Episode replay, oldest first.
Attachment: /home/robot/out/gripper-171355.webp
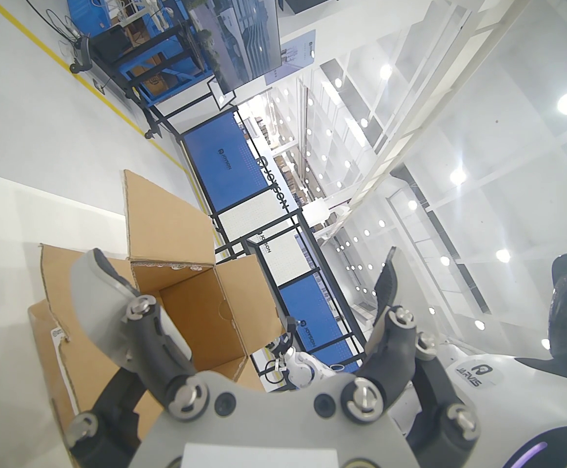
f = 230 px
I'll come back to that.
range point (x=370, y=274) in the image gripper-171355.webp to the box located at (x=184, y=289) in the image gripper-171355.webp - 6.46 m
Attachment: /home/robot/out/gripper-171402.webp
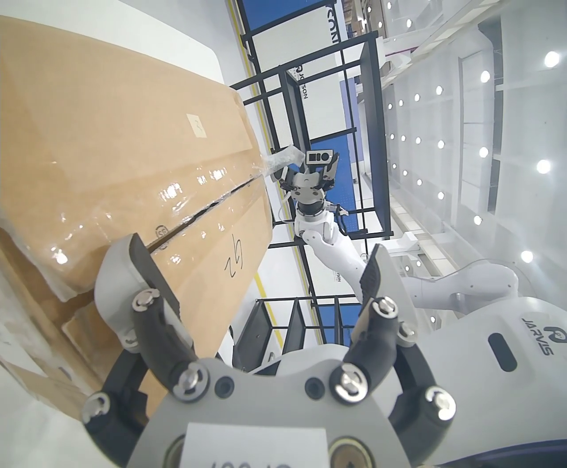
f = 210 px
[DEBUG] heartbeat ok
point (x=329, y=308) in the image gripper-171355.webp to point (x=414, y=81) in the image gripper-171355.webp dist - 4.50 m
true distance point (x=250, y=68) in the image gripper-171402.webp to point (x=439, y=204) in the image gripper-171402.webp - 4.76 m
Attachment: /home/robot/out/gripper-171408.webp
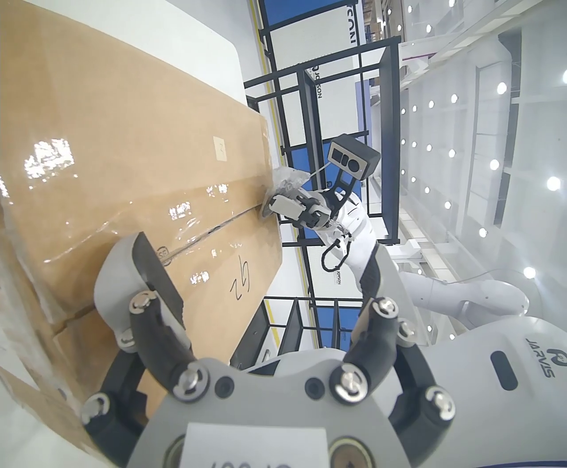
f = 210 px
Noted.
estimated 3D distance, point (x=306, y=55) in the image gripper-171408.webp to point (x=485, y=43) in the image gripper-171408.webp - 3.96 m
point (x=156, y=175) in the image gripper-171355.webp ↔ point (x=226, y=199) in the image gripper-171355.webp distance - 1.22 m
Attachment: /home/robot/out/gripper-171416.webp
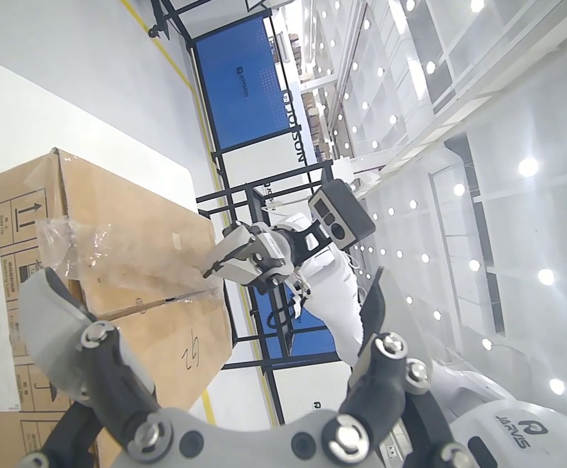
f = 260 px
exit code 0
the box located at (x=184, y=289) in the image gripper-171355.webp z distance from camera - 0.55 m
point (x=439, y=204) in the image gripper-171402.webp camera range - 4.63 m
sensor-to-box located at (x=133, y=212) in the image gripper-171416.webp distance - 0.22 m
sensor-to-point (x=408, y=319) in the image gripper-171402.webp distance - 0.08 m
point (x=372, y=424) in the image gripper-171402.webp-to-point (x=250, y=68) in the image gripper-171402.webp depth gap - 2.46 m
